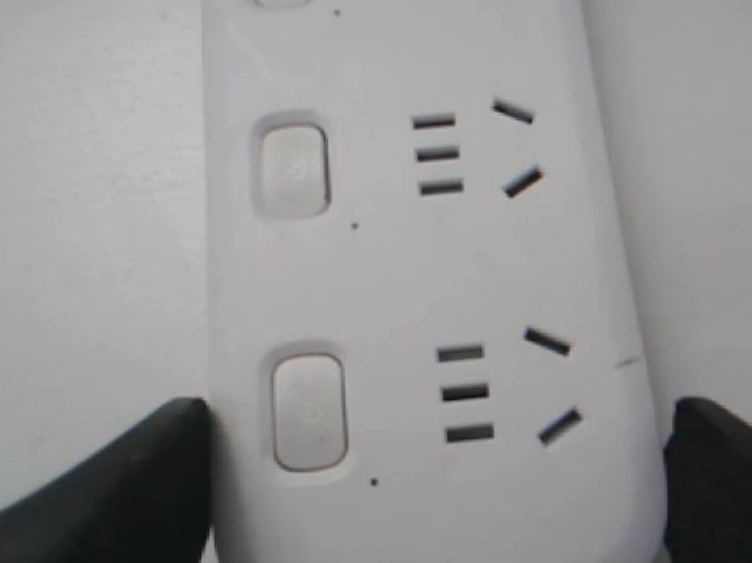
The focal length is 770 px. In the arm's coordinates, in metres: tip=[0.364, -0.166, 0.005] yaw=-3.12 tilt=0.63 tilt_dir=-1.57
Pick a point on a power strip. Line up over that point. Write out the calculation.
Power strip: pixel (440, 534)
Where the gripper would land: (447, 484)
Gap right in the picture ≈ -0.001 m
Gap up in the picture ≈ -0.007 m
Picture right, in the arm's axes = (cos(yaw), sin(yaw)) = (cos(-3.12), sin(-3.12)) = (-1.000, -0.022)
Picture up, in the arm's axes = (-sin(yaw), cos(yaw)) = (0.022, -1.000)
Move = gap right × picture right + gap up × picture up = -0.001 × (-1.000, -0.022) + (-0.007) × (0.022, -1.000) = (0.001, 0.007) m
New position = tip + move = (0.364, -0.166) + (0.001, 0.007) = (0.365, -0.159) m
Length of the move = √(0.001² + 0.007²) = 0.007 m
Lined up to begin with (within 0.02 m)? 0.007 < 0.02, so yes
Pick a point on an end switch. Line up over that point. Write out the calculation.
End switch: pixel (310, 407)
Where the gripper would land: (447, 484)
Gap right in the picture ≈ -0.020 m
Gap up in the picture ≈ 0.010 m
Picture right, in the arm's axes = (cos(yaw), sin(yaw)) = (cos(-3.12), sin(-3.12)) = (-1.000, -0.022)
Picture up, in the arm's axes = (-sin(yaw), cos(yaw)) = (0.022, -1.000)
Move = gap right × picture right + gap up × picture up = -0.020 × (-1.000, -0.022) + 0.010 × (0.022, -1.000) = (0.020, -0.010) m
New position = tip + move = (0.364, -0.166) + (0.020, -0.010) = (0.384, -0.176) m
Length of the move = √(0.020² + (-0.010)²) = 0.022 m
Lined up to begin with (within 0.02 m)? 0.022 ≥ 0.02, so no
